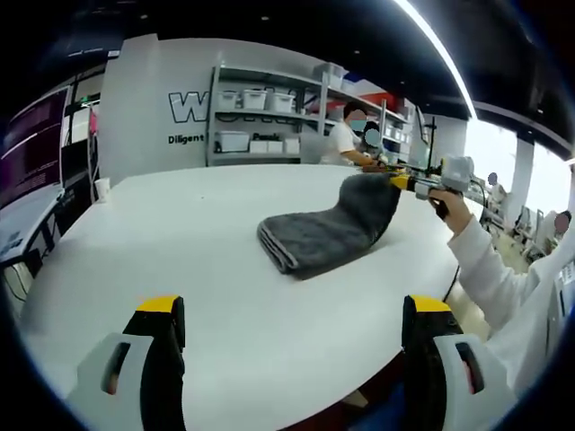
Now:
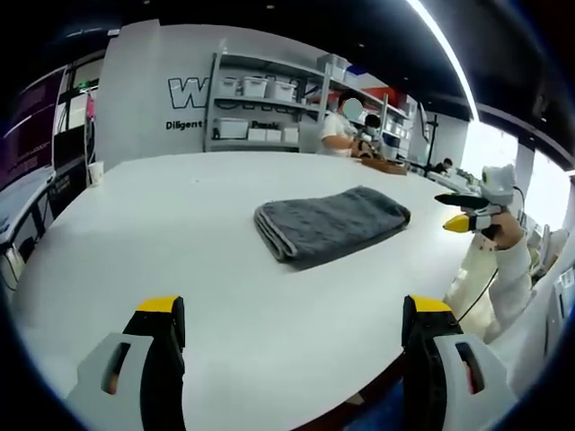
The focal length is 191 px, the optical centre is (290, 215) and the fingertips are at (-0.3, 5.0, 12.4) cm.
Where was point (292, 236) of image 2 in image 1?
[293, 249]
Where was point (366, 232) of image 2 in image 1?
[365, 241]
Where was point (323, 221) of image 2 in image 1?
[324, 233]
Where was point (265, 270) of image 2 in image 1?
[267, 282]
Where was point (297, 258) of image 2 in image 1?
[299, 269]
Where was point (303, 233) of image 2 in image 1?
[304, 246]
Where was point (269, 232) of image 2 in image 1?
[271, 245]
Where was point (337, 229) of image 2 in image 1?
[337, 240]
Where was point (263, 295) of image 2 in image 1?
[267, 304]
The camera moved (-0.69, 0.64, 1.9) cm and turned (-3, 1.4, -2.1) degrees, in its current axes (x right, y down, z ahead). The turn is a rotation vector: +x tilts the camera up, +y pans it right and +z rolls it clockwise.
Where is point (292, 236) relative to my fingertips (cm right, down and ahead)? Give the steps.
Same point in image 1: (293, 249)
Lens distortion: small
With the camera's turn undone = (293, 249) rotated by (3, -1.4, 2.1) degrees = (287, 239)
Disparity in x = 287 - 292 = -5 px, too small to triangulate
Estimated depth ≈ 28.3 cm
Right of the camera = (x - centre x) · depth / focal length = (292 - 290) · 28.3 / 191 = 0.3 cm
Down from the camera = (y - centre y) · depth / focal length = (236 - 215) · 28.3 / 191 = 3.1 cm
Offset = (right, down, depth) - fingertips = (0.3, 3.1, 28.3) - (-0.3, 5.0, 12.4) = (0.6, -1.9, 15.9) cm
Between the fingers? no
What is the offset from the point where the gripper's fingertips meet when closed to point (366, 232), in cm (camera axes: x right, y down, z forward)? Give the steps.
Same point in image 1: (365, 241)
Lens distortion: small
With the camera's turn undone = (365, 241) rotated by (3, -1.4, 2.1) degrees = (358, 233)
Disparity in x = 358 - 366 = -8 px, too small to triangulate
Estimated depth ≈ 32.7 cm
Right of the camera ≈ 13.7 cm
Down from the camera ≈ 3.0 cm
Offset = (right, down, depth) - fingertips = (13.7, 3.0, 32.7) - (-0.3, 5.0, 12.4) = (14.0, -2.0, 20.3) cm
Between the fingers? no
